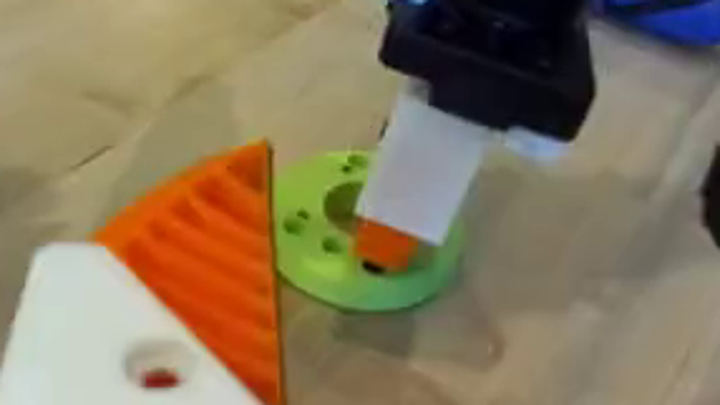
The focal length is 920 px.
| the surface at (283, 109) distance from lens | 493 mm |
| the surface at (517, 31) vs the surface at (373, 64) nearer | The surface at (517, 31) |
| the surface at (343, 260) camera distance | 384 mm |
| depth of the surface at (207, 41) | 534 mm |
